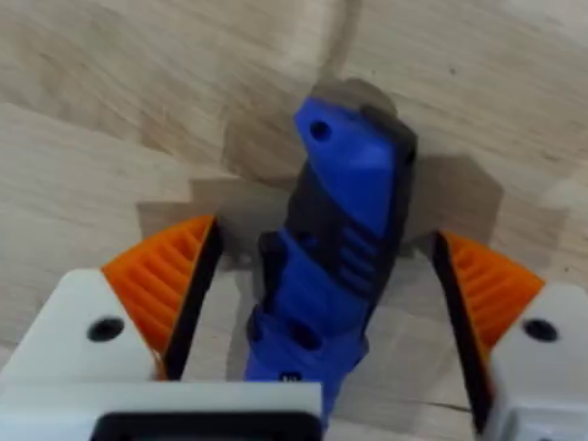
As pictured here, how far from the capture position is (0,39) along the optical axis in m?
0.167

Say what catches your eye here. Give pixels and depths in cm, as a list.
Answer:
- screwdriver (335, 233): 17.0 cm

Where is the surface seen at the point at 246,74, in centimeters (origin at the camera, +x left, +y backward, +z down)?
(1.8, -17.1, -5.6)

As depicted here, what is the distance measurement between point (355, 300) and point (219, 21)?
4.58 inches

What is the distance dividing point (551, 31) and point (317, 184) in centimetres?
10.4

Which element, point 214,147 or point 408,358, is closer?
point 214,147

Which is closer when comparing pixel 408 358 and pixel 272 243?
pixel 272 243

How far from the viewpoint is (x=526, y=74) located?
0.550 ft

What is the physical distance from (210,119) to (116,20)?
0.154 ft

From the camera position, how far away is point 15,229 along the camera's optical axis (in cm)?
20.4

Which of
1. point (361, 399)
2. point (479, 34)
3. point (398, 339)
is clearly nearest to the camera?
point (479, 34)

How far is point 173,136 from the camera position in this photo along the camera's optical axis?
183mm

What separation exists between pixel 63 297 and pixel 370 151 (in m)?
0.124

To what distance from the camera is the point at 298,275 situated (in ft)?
0.594

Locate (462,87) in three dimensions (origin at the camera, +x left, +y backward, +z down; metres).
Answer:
(-0.066, -0.171, -0.052)

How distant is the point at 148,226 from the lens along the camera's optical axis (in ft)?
0.664

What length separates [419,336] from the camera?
23.0 cm

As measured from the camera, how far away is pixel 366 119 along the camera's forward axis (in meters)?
0.178
